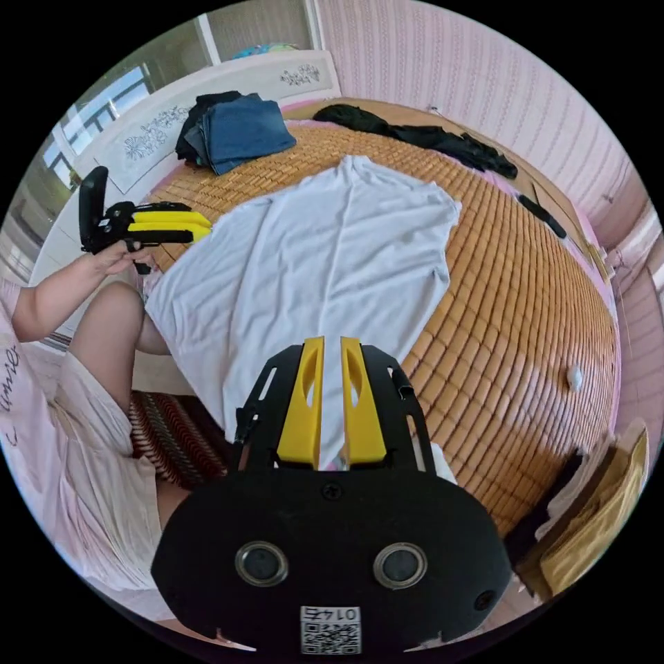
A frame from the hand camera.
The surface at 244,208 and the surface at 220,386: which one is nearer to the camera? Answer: The surface at 220,386, it seems.
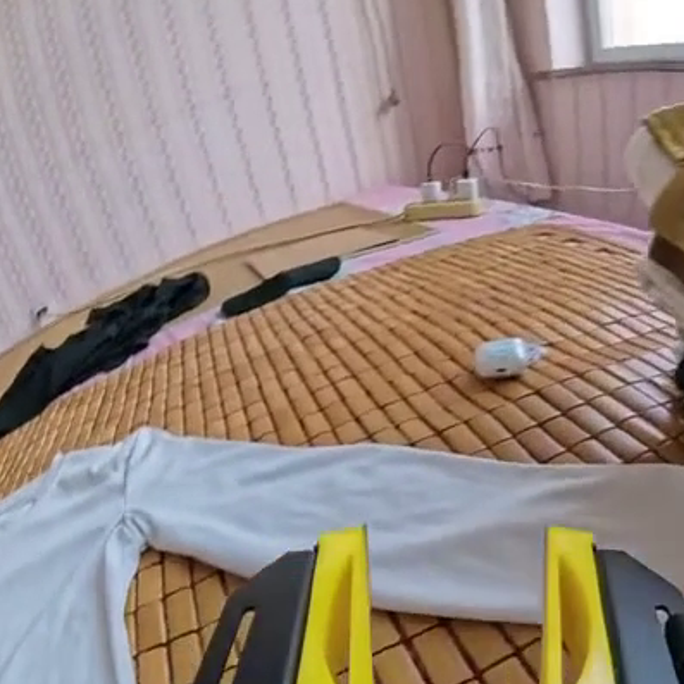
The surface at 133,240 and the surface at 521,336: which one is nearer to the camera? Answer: The surface at 521,336, it seems.
